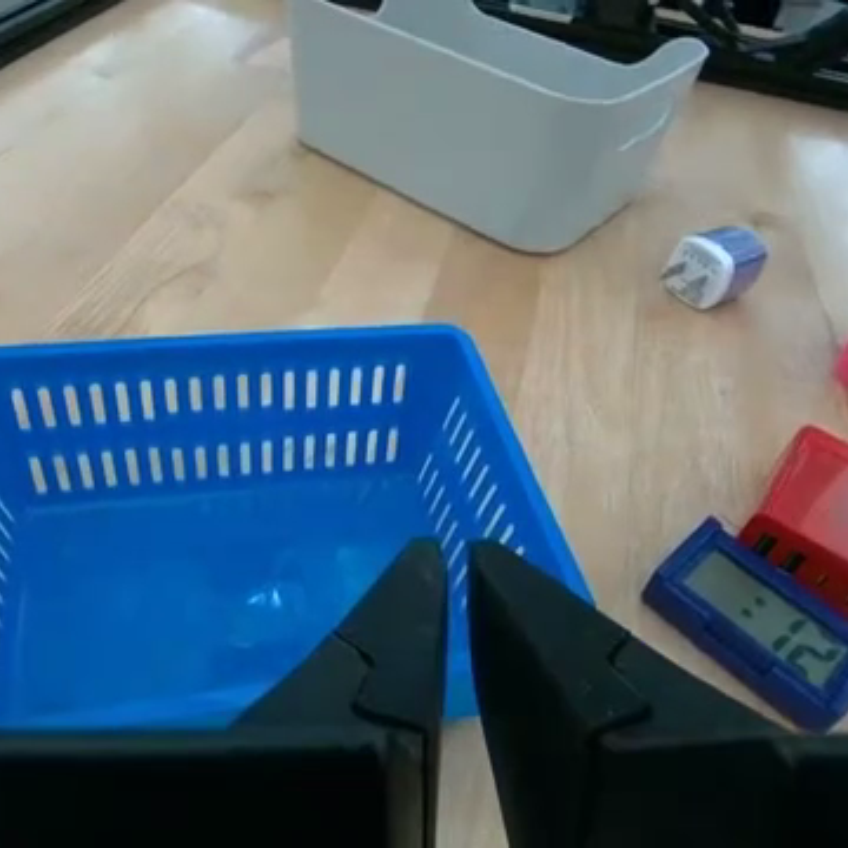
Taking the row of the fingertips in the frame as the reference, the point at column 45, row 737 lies below it.
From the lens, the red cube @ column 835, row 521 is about 24 cm away.
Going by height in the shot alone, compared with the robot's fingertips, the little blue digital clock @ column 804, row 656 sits lower.
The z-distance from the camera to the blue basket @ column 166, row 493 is 25 cm.
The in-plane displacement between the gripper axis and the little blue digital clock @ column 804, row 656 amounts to 11 cm to the right and 8 cm down.
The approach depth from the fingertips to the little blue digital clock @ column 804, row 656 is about 9 cm.
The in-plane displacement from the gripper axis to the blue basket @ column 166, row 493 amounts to 8 cm to the left and 5 cm down.
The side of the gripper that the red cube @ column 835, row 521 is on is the right.
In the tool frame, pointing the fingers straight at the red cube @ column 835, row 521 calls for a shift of 13 cm to the right and 5 cm down.
